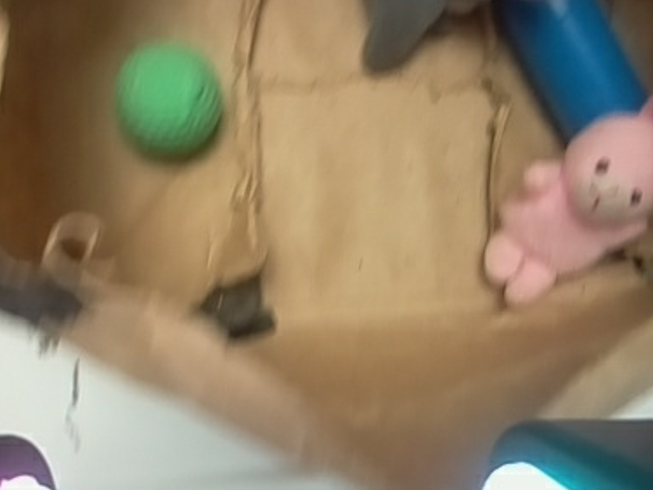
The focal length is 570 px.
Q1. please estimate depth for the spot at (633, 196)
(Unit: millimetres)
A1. Around 210 millimetres.

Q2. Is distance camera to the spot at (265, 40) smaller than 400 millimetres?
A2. Yes.

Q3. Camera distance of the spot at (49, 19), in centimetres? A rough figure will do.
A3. Around 24 centimetres.

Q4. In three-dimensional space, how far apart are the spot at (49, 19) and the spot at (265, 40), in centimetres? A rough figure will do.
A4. Around 9 centimetres.

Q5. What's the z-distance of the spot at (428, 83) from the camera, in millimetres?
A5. Around 256 millimetres.

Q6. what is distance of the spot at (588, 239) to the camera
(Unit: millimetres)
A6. Around 224 millimetres.

